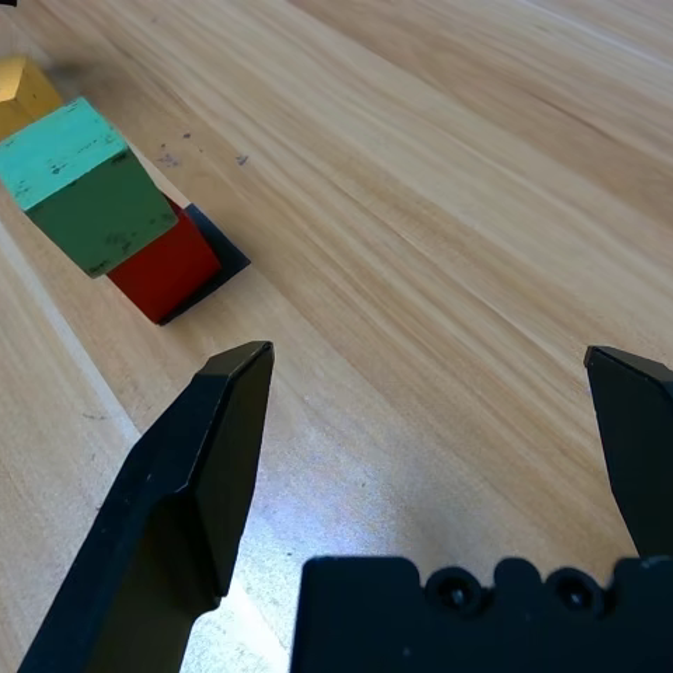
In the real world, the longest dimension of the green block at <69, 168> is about 5.7 cm.
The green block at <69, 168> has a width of 3.9 cm.
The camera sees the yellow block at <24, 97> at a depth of 28.9 cm.
